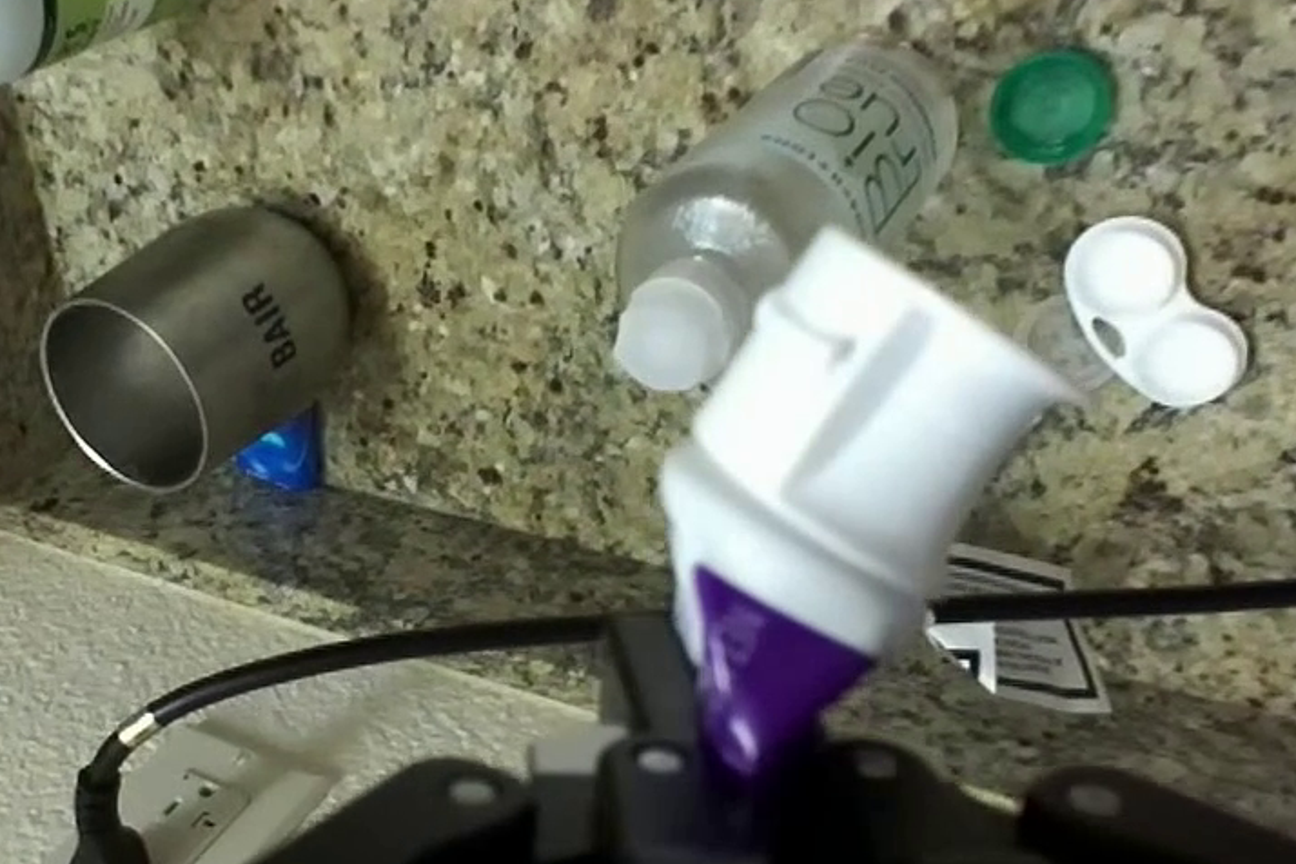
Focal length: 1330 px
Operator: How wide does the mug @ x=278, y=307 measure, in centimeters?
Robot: My estimate is 8.1 centimeters.
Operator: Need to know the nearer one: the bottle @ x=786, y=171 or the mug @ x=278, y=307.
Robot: Should be the bottle.
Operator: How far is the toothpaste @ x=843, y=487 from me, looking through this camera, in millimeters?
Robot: 123 millimeters.
